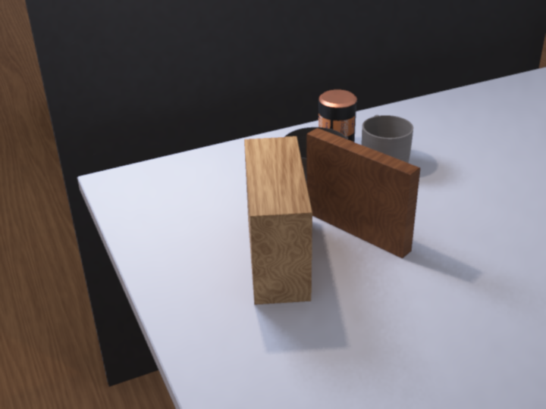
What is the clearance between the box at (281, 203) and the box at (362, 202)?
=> Approximately 2 cm.
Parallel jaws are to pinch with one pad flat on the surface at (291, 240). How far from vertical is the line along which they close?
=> Approximately 90 deg.
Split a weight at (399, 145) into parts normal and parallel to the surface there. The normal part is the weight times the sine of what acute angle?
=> Approximately 1 deg.
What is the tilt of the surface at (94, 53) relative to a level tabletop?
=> Approximately 90 deg.
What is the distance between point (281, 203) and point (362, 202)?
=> Approximately 19 cm.
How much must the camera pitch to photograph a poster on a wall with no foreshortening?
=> Approximately 34 deg.
